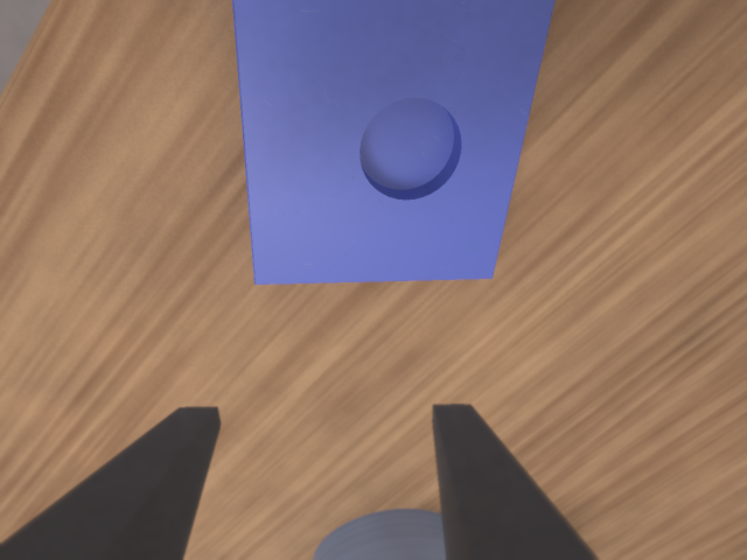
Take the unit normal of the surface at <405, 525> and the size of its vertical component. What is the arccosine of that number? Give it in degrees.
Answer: 87°
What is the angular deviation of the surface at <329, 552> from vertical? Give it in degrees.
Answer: 3°
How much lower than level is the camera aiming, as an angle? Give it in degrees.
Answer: 56°
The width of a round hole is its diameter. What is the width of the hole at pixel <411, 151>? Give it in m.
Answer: 0.031 metres
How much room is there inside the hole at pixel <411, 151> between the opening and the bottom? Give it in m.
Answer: 0.008 metres
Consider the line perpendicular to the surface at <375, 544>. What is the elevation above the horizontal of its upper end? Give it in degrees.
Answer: 2°
